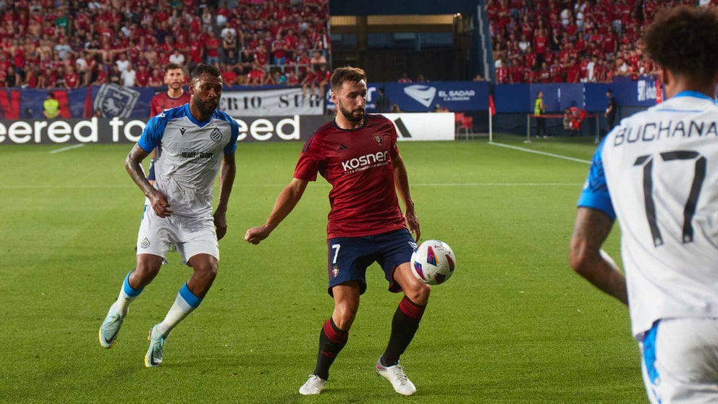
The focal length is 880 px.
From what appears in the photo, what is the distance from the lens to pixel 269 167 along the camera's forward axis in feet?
68.7

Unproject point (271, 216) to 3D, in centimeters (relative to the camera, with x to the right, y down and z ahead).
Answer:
(-56, 9, 562)

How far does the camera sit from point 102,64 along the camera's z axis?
112 feet

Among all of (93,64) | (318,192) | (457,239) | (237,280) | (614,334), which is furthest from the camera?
(93,64)

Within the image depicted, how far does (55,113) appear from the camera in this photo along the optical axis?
31.8 metres

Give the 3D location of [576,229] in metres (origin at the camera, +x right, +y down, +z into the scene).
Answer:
(0.70, 0.09, 2.84)

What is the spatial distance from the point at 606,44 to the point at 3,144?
2390cm

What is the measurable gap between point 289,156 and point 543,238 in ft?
44.8

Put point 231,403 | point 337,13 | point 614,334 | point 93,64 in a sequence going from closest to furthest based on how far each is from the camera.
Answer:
1. point 231,403
2. point 614,334
3. point 93,64
4. point 337,13

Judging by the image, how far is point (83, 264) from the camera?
31.9 ft

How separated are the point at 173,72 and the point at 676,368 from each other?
27.4 ft

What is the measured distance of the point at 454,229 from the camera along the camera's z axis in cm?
1193

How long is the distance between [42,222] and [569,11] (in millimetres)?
30738

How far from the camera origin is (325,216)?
13.5 m

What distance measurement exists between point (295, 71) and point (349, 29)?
8.55m

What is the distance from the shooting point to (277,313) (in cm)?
754

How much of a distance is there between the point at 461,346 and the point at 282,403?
172cm

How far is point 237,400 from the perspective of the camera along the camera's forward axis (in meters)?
5.31

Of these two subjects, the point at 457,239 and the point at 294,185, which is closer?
the point at 294,185

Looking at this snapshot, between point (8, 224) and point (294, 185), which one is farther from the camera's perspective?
point (8, 224)

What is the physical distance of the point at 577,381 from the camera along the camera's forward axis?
5.61 metres

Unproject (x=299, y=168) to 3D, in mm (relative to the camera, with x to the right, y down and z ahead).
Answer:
(-386, -217, 5660)

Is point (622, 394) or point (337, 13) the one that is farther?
point (337, 13)
